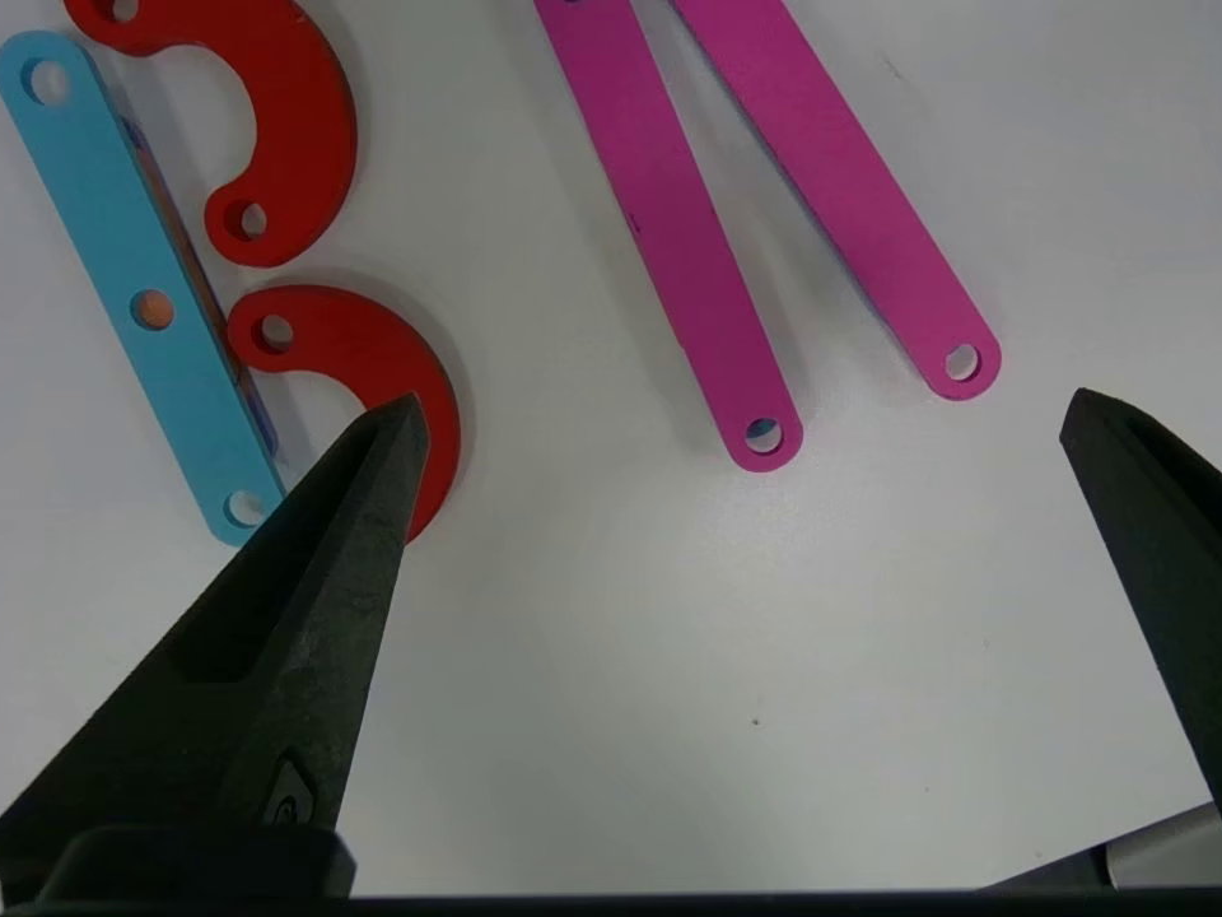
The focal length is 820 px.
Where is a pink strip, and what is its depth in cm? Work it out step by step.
Pixel: (704, 335)
Edge pixels: (636, 242), (713, 210)
Span in the image = sqrt((713 - 636)**2 + (242 - 210)**2) = 83 px
Actual span ~ 2.0 cm
Distance from the camera = focal length * actual span / span in the image = 820 * 2.0 / 83 = 19.8 cm
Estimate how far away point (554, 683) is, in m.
0.23
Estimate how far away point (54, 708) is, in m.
0.22
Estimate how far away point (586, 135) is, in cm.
19.7
